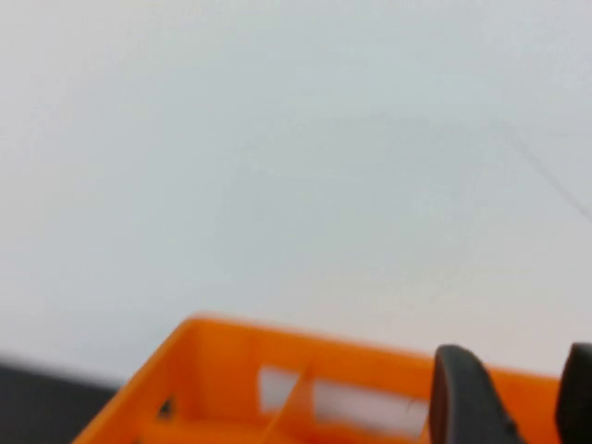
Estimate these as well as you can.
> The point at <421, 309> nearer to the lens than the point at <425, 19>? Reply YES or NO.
NO
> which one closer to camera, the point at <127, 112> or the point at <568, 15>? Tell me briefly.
The point at <568, 15>.
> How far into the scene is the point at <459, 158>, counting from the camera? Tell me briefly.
Roughly 12.1 inches.
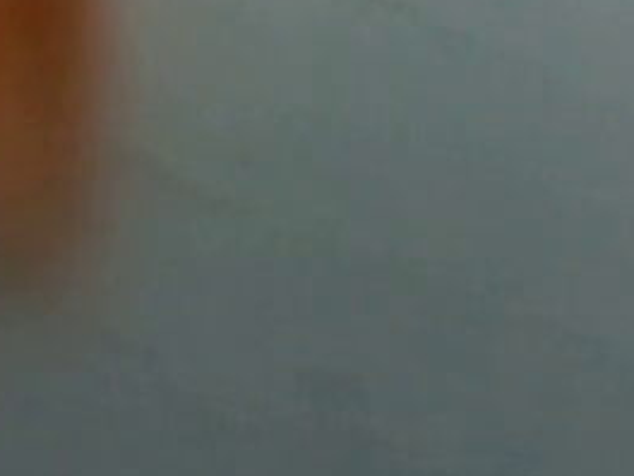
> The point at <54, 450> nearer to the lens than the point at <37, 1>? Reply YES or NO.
YES
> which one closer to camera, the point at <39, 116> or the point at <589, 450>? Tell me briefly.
The point at <589, 450>.
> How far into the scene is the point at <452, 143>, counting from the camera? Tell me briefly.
Roughly 14.1 inches.
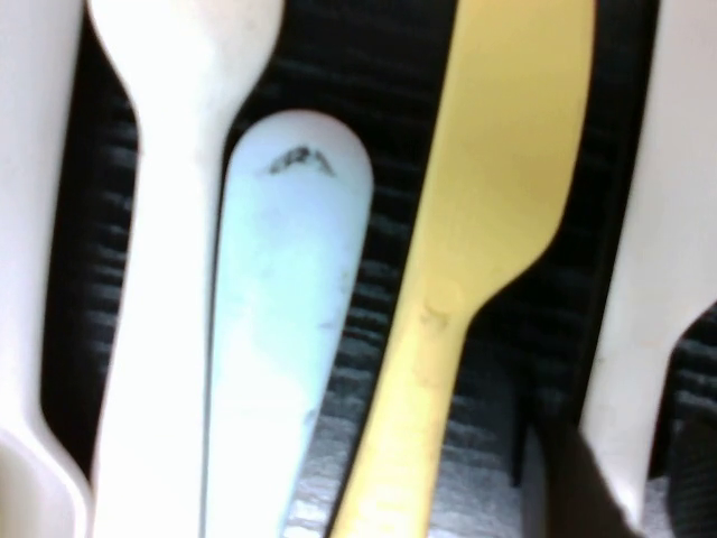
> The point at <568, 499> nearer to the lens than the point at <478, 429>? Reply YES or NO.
YES
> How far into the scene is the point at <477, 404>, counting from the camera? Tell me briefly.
Roughly 4.8 inches.
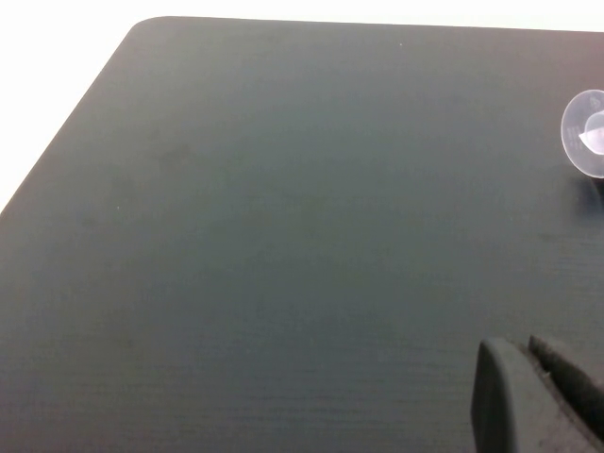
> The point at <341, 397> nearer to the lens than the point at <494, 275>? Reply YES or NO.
YES
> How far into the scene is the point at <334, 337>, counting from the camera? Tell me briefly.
Roughly 11.0 inches.
